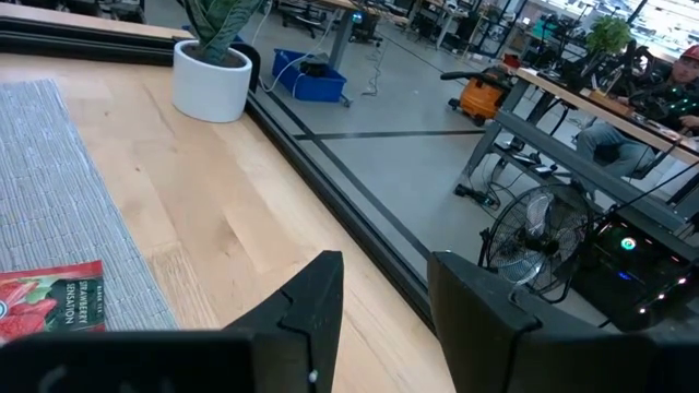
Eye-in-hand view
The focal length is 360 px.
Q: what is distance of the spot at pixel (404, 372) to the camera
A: 28 cm
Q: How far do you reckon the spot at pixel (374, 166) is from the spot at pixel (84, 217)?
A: 221 cm
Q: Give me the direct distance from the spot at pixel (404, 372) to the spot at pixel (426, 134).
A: 313 cm
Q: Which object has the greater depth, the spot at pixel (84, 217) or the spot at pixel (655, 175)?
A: the spot at pixel (655, 175)
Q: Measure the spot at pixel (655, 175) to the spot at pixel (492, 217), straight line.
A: 109 cm
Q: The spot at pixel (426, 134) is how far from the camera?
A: 326 cm
